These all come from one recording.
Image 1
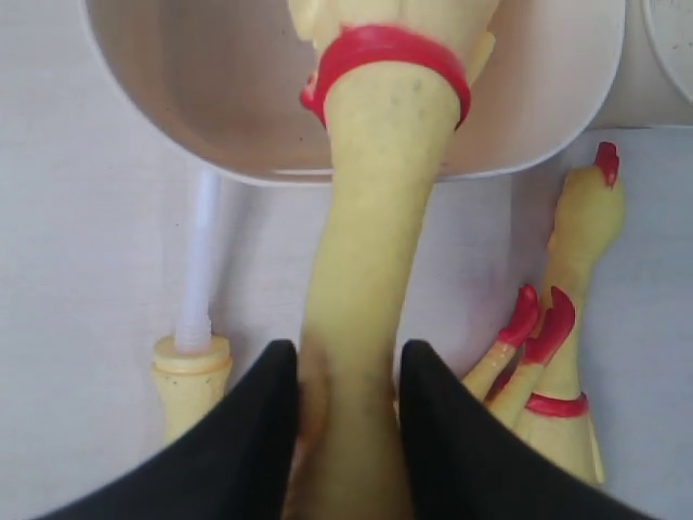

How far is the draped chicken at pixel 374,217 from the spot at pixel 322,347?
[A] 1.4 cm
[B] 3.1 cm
B
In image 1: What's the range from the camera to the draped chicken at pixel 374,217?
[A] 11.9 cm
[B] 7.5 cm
A
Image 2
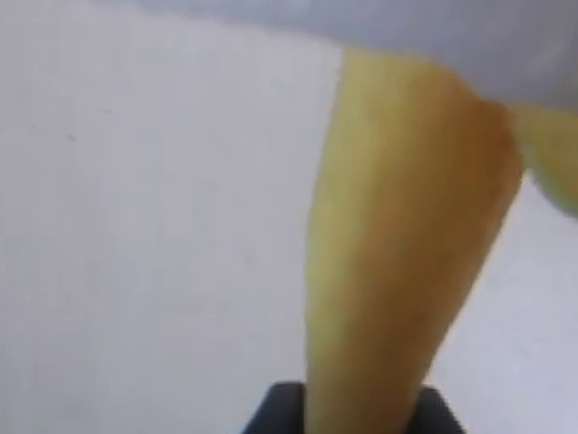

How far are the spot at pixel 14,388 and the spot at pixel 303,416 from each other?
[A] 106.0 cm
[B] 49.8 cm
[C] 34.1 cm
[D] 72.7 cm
C
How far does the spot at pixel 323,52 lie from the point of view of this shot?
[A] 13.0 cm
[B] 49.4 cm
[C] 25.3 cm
C
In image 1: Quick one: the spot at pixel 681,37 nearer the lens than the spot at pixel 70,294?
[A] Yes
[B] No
A
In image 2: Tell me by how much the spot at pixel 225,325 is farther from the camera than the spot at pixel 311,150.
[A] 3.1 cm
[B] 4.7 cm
B
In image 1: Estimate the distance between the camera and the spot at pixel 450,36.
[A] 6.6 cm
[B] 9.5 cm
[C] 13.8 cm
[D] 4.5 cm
C
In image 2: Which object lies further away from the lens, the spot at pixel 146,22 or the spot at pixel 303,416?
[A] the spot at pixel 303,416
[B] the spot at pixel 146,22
B
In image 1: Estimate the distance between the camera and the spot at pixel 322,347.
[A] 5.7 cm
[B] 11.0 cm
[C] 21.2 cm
B
